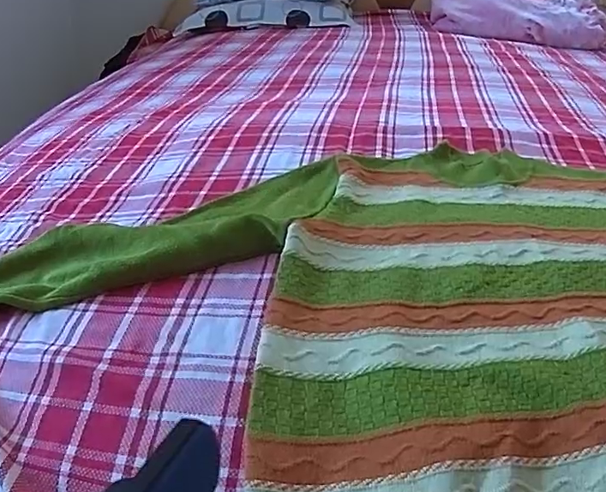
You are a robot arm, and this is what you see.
The spot at (x=8, y=60) or the red plaid bed @ (x=23, y=375), farther from camera? Reply in plain English.
From the camera's viewpoint, the farther of the spot at (x=8, y=60) and the red plaid bed @ (x=23, y=375) is the spot at (x=8, y=60).

How far would I have to move to get from the red plaid bed @ (x=23, y=375) to the knit sweater @ (x=503, y=366) in a straight line? Report lengths in m. A rough figure will do. Reply in plain English.
The distance from the red plaid bed @ (x=23, y=375) to the knit sweater @ (x=503, y=366) is 0.35 m.

Quick one: depth of the spot at (x=399, y=32)? Report lengths in m. A rough figure will do. Reply in plain English.
The depth at the spot at (x=399, y=32) is 1.44 m.

Check whether the distance from the camera to the knit sweater @ (x=503, y=366) exceeds 0.2 m. True or false?
true

So how far away from us is the spot at (x=36, y=384) in this picture? Report lengths in m. A rough figure will do. Reply in plain English.
By my estimate, the spot at (x=36, y=384) is 0.35 m from the camera.

